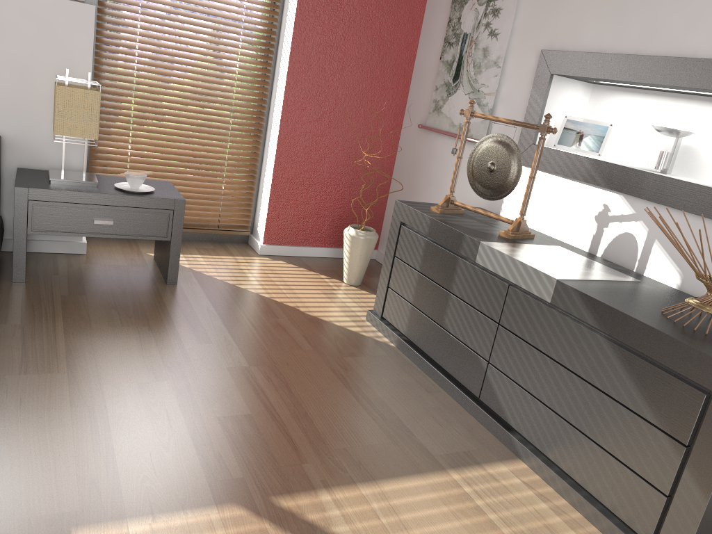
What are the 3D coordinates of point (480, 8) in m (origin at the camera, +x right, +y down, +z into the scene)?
(0.64, -1.33, 3.18)

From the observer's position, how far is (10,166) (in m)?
2.91

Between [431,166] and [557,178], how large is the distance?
991mm

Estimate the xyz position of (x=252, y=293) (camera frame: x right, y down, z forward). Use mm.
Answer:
(-517, 130, 3069)

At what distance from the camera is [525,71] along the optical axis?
9.52 ft

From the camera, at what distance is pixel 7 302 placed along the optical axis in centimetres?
247

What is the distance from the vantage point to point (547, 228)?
9.02 feet

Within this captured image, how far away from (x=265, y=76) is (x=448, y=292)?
1.87m

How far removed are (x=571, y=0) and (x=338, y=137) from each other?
1511 millimetres

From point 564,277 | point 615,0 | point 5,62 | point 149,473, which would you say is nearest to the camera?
point 149,473

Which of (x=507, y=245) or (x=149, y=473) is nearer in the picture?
(x=149, y=473)

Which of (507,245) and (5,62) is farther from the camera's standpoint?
(5,62)

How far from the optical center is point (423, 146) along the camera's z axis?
3.64 metres

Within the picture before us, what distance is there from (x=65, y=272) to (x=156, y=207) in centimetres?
54

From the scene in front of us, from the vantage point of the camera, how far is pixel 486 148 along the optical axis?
8.46 ft

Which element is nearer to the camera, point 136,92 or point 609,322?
point 609,322

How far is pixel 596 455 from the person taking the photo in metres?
1.80

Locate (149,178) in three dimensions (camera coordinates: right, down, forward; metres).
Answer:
(-1.17, -0.50, 3.48)

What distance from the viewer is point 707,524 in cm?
154

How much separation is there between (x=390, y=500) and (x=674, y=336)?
0.87 m

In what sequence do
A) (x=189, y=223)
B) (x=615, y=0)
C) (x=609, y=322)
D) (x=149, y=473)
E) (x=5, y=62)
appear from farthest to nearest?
(x=189, y=223)
(x=5, y=62)
(x=615, y=0)
(x=609, y=322)
(x=149, y=473)

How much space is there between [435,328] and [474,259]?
0.37 m

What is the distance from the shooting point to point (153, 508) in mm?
1521
